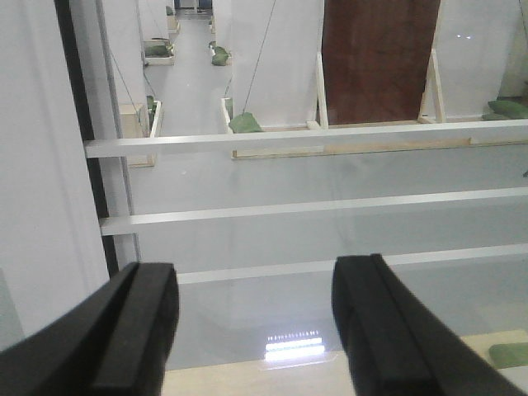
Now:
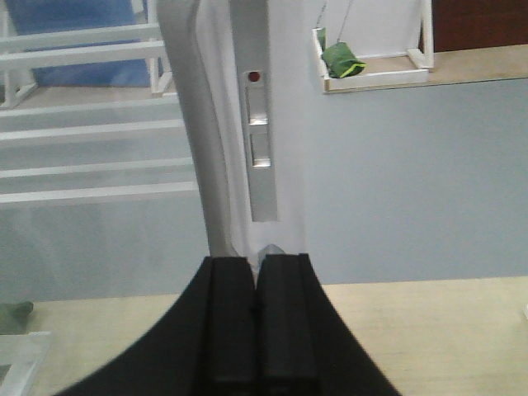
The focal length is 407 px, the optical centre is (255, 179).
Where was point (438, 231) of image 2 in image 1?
hidden
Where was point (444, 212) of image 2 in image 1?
hidden
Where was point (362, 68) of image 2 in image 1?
hidden
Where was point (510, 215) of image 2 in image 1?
hidden
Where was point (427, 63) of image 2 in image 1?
[324, 134]
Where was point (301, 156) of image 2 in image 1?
hidden
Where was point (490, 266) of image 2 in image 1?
hidden
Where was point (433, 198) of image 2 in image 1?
hidden
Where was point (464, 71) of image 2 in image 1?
[354, 142]
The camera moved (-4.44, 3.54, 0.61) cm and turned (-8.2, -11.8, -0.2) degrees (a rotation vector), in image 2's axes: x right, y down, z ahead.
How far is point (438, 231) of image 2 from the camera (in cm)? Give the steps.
In image 1: hidden, so can't triangulate
Estimated depth ≈ 148.4 cm
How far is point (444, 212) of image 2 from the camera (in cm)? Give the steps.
In image 1: hidden, so can't triangulate
Estimated depth ≈ 156.8 cm
